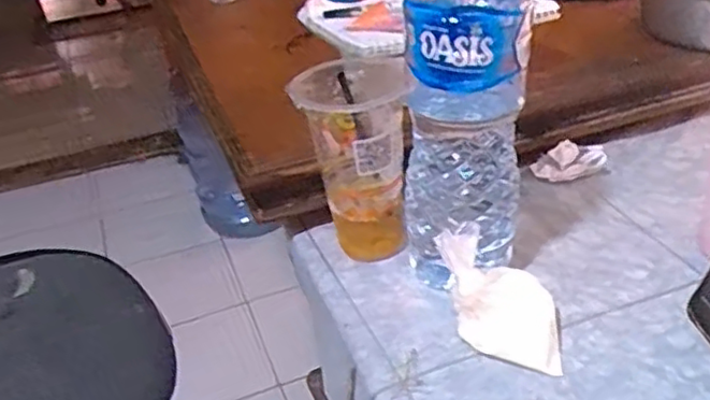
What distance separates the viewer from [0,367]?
2.293 feet

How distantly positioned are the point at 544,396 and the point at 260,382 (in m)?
1.346

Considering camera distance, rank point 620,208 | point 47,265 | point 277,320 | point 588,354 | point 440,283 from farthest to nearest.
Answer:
1. point 277,320
2. point 47,265
3. point 620,208
4. point 440,283
5. point 588,354

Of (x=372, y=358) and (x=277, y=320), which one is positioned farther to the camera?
(x=277, y=320)

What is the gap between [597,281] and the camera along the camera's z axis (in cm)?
57.0

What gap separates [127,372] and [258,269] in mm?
1153

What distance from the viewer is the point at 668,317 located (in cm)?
52.5

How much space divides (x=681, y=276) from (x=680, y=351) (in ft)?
0.284

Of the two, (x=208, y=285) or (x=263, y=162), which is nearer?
(x=263, y=162)

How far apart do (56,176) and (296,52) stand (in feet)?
6.118

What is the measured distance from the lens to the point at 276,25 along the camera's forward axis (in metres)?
1.089

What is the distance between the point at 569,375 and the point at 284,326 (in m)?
1.348

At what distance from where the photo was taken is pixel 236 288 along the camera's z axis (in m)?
1.886

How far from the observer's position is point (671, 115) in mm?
744

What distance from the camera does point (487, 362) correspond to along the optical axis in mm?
506

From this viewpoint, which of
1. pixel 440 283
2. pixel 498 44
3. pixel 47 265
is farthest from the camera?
pixel 47 265

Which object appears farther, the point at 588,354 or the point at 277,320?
the point at 277,320

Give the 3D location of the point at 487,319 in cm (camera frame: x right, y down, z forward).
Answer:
(9.8, 8.9, 52.1)

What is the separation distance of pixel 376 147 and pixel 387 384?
0.176 metres

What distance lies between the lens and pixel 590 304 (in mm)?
549

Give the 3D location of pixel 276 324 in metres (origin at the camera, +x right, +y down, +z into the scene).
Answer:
(-0.194, 0.310, 1.790)

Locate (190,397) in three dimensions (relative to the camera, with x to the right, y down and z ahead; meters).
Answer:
(-0.404, 0.488, 1.784)

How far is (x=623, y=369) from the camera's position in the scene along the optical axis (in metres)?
0.488
